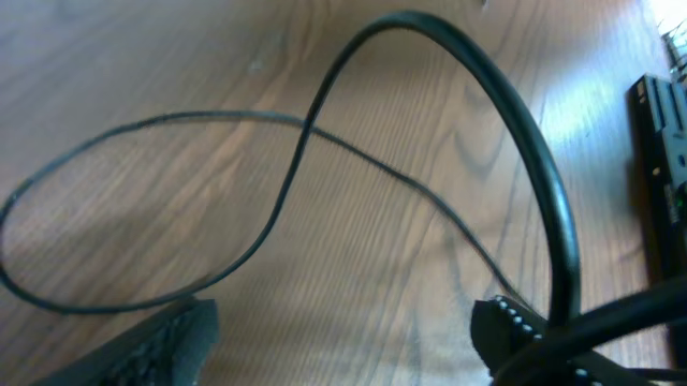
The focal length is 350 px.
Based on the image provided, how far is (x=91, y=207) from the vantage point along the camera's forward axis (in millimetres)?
275

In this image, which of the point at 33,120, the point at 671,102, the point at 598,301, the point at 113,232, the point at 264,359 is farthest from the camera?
the point at 671,102

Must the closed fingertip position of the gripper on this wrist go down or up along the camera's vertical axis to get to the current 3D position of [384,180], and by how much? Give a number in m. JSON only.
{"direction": "up", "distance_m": 0.045}

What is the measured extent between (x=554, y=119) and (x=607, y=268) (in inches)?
7.11

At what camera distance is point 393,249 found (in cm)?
29.0

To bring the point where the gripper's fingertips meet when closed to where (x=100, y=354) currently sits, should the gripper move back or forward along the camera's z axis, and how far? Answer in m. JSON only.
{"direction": "back", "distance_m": 0.033}

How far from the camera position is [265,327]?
245 mm

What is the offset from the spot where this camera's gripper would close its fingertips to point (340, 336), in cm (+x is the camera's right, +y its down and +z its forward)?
(-0.3, 6.8, 15.3)

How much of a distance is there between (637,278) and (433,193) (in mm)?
192

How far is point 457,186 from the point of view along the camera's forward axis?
33.3 centimetres

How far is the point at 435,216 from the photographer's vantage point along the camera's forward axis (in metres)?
0.312

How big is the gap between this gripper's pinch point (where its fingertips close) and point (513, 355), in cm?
4.3

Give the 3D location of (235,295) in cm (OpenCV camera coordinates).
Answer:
(-8.1, 7.5, 25.4)

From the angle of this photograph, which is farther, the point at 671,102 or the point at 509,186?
the point at 671,102

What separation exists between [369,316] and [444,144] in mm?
194

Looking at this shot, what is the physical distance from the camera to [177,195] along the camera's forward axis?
0.290 m

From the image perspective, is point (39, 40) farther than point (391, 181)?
Yes

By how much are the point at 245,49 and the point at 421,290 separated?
32.0 cm

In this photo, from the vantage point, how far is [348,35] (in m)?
0.435

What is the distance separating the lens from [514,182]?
0.344 metres

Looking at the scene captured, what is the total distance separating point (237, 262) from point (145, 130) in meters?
0.161

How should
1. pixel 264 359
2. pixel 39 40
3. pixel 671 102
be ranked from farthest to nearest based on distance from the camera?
pixel 671 102 > pixel 39 40 > pixel 264 359

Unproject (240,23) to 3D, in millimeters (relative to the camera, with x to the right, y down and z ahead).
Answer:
(-128, -207, 420)

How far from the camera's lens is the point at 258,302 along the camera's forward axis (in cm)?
25.3

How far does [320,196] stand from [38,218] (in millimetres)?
219

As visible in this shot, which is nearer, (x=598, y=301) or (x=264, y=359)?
(x=264, y=359)

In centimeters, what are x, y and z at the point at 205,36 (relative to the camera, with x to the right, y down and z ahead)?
(-16.2, -18.0, 39.9)
